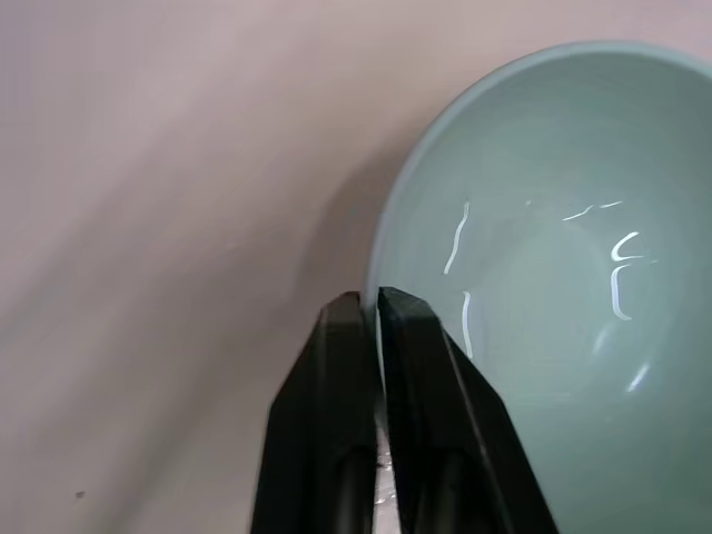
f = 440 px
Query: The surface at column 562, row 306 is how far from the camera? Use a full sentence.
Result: The distance between the camera and the surface at column 562, row 306 comes out to 13 cm.
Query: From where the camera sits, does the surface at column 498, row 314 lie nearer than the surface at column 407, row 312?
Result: Nope
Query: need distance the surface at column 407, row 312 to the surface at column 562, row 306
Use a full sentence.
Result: The surface at column 562, row 306 lies at a distance from the surface at column 407, row 312 of about 8 cm.
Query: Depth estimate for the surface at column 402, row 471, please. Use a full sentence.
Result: The photo places the surface at column 402, row 471 at a depth of 7 cm.
